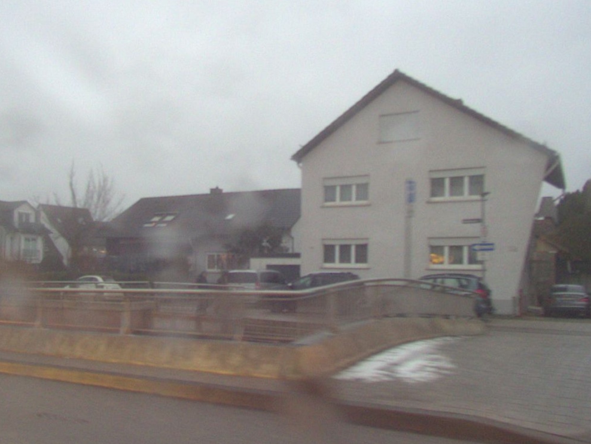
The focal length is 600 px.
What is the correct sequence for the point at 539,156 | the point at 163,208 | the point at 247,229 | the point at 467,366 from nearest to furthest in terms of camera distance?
1. the point at 467,366
2. the point at 539,156
3. the point at 247,229
4. the point at 163,208

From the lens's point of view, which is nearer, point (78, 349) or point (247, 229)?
point (78, 349)

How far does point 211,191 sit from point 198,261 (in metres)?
9.46

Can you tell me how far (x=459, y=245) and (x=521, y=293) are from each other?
298cm

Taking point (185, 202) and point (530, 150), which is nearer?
point (530, 150)

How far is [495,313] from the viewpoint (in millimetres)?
23010

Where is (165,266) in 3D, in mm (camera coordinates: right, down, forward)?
(-9613, 3221, 43177)

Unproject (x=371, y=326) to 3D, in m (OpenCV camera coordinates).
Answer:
(1.08, 1.47, 8.83)

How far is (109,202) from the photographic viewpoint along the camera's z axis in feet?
75.7

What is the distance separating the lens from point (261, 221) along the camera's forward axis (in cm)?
3793

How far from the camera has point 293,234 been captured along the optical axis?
41537mm

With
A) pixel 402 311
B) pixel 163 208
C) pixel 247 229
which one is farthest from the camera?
pixel 163 208

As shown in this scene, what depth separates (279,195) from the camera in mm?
46045

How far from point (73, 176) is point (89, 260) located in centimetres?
2118

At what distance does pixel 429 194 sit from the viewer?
86.7 ft

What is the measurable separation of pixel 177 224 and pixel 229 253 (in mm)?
9095

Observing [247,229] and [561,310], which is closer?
[561,310]

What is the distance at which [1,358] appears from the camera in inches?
349

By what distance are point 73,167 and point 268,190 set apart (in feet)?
77.1

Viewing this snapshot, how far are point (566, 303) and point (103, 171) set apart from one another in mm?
20112

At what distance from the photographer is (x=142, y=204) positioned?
51139 mm

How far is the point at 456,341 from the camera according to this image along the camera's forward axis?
10.2 meters

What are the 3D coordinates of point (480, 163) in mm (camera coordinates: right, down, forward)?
(7327, -2254, 25685)
